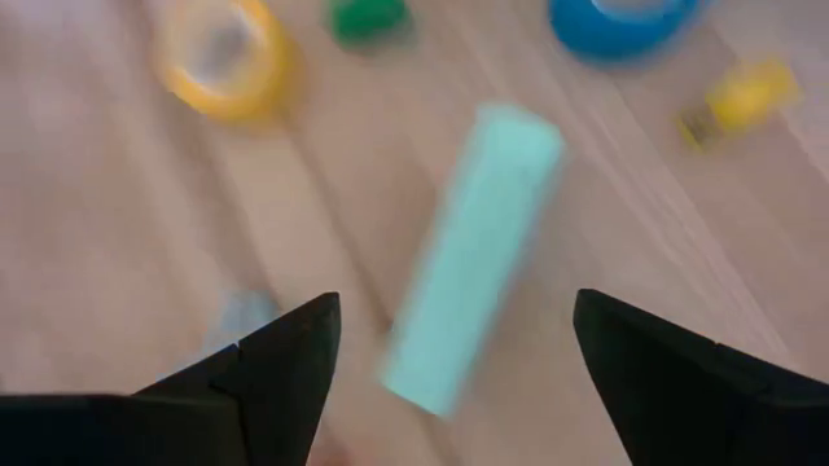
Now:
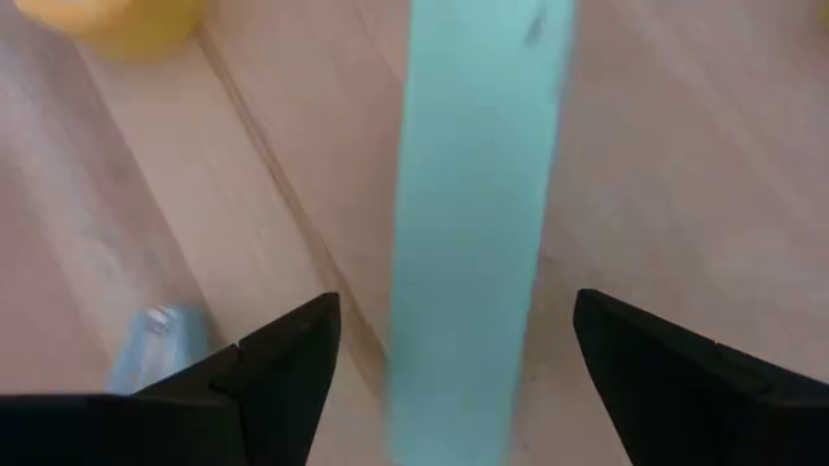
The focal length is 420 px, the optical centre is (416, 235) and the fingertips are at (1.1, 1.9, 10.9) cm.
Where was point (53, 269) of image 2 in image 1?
[169, 265]
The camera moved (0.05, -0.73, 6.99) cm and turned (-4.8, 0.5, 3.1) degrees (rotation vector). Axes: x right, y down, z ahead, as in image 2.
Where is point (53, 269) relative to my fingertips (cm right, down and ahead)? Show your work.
Same point in image 1: (169, 265)
Lens distortion: small
With the camera's turn undone = (169, 265) rotated by (4.8, -0.5, -3.1) degrees = (166, 243)
Disparity in x = 166 − 53 = 113 px
Pixels from centre = 166 − 416 = -250 px
Depth = (focal length × move right − pixels from centre × move ahead) / disparity = (420 × 0.05 − (-250) × 6.99) / 113 = (21 − (-1747.5)) / 113 = 1768.5 / 113 = 15.7 cm
Right of the camera = (x − centre x) × depth / focal length = (53 − 416) × 15.7 / 420 = -13.6 cm
Down from the camera = (y − centre y) × depth / focal length = (269 − 235) × 15.7 / 420 = 1.3 cm
Offset = (right, down, depth) − fingertips = (-13.6, 1.3, 15.7) − (1.1, 1.9, 10.9) = (-14.7, -0.6, 4.8) cm
Would closing now pinch that exact spot? no
